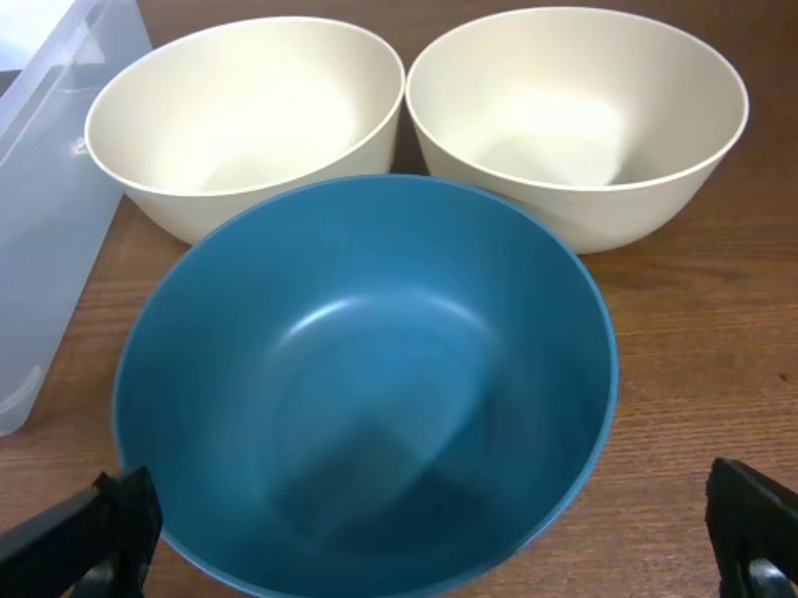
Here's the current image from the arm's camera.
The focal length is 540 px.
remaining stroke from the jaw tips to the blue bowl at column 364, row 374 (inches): 5.3
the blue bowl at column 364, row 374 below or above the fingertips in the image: above
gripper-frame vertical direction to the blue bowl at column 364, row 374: down
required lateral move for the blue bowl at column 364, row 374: left
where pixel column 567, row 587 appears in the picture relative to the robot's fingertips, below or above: below
